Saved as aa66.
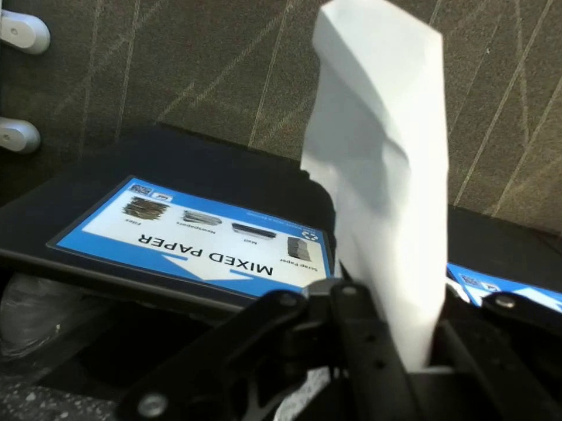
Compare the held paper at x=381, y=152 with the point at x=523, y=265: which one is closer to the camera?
the held paper at x=381, y=152
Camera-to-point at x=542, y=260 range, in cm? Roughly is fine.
82 cm
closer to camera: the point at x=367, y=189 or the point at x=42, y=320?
the point at x=367, y=189
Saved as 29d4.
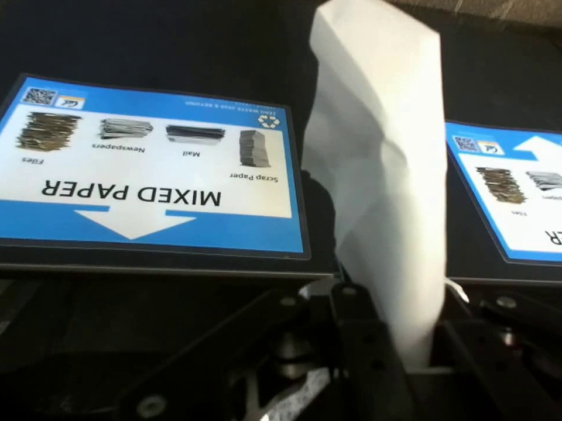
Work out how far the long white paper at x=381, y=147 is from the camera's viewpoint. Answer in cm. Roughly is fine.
12 cm
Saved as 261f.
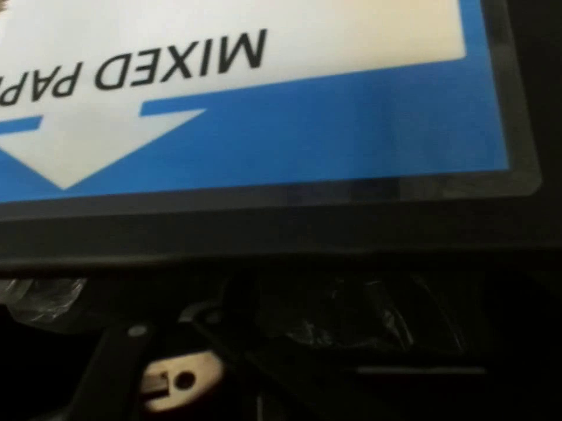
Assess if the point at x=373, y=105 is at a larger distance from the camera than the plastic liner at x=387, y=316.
no
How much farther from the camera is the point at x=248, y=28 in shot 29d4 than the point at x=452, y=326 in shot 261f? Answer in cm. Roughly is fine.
18 cm
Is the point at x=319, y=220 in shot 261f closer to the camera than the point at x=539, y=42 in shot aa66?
yes
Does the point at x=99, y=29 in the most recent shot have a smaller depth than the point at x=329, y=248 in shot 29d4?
yes
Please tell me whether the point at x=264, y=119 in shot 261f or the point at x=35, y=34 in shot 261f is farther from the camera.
the point at x=35, y=34 in shot 261f
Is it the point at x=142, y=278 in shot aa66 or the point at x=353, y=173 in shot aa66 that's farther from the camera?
the point at x=142, y=278 in shot aa66
